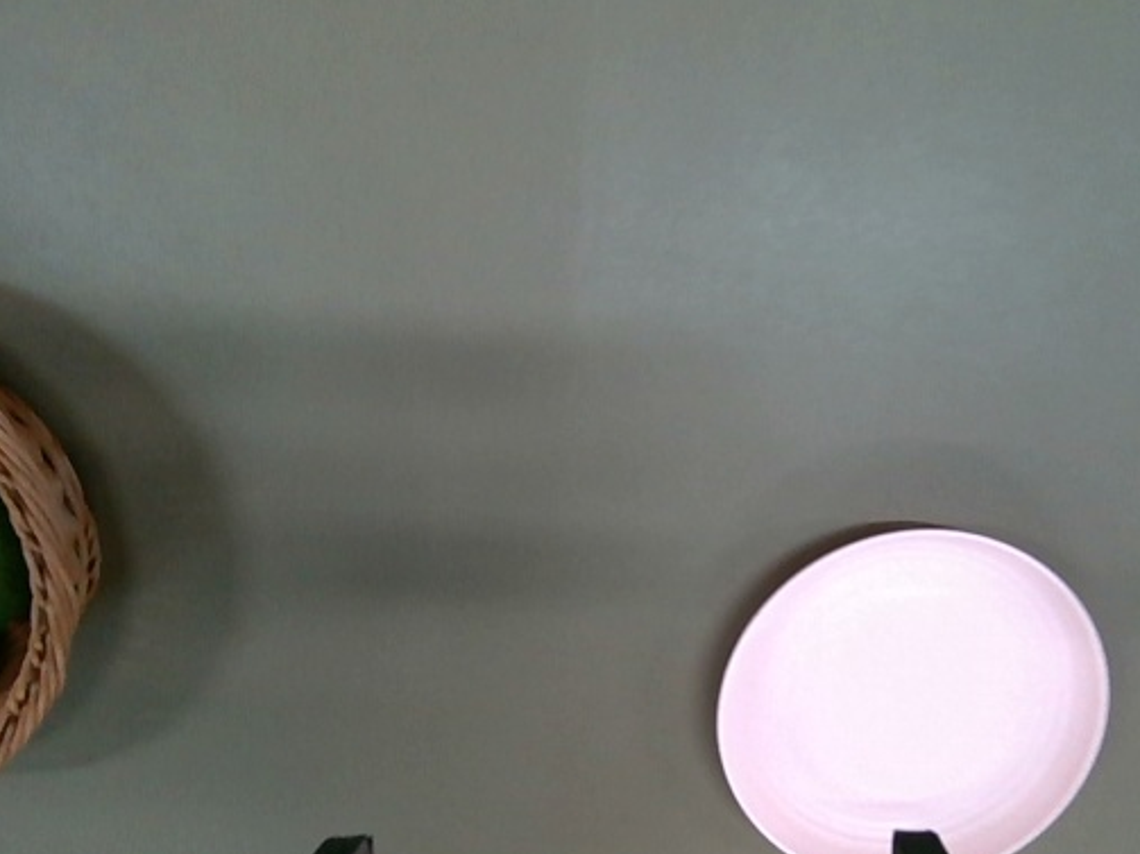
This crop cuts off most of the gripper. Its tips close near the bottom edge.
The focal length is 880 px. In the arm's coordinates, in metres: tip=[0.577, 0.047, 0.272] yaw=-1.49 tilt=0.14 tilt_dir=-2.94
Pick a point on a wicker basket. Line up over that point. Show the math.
Wicker basket: at (19, 451)
Spot straight below the gripper: (654, 509)
Error right in the picture: about -0.252 m
Error up in the picture: about 0.045 m
Picture right, in the arm's axes = (cos(yaw), sin(yaw)) = (cos(-1.49), sin(-1.49)) = (0.081, -0.997)
Picture up, in the arm's axes = (-sin(yaw), cos(yaw)) = (0.997, 0.081)
Move = error right * picture right + error up * picture up = -0.252 * (0.081, -0.997) + 0.045 * (0.997, 0.081) = (0.024, 0.255) m
Target = tip + move = (0.577, 0.047) + (0.024, 0.255) = (0.601, 0.302) m
Distance to move = sqrt(0.024^2 + 0.255^2) = 0.256 m
Lined up before moving (within 0.02 m)? 0.256 >= 0.02, so no
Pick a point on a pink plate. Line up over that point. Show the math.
Pink plate: at (916, 685)
Spot straight below the gripper: (654, 509)
Error right in the picture: about 0.134 m
Error up in the picture: about -0.096 m
Picture right, in the arm's axes = (cos(yaw), sin(yaw)) = (cos(-1.49), sin(-1.49)) = (0.081, -0.997)
Picture up, in the arm's axes = (-sin(yaw), cos(yaw)) = (0.997, 0.081)
Move = error right * picture right + error up * picture up = 0.134 * (0.081, -0.997) + (-0.096) * (0.997, 0.081) = (-0.085, -0.141) m
Target = tip + move = (0.577, 0.047) + (-0.085, -0.141) = (0.492, -0.094) m
Distance to move = sqrt((-0.085)^2 + (-0.141)^2) = 0.165 m
Lined up before moving (within 0.02 m)? 0.165 >= 0.02, so no
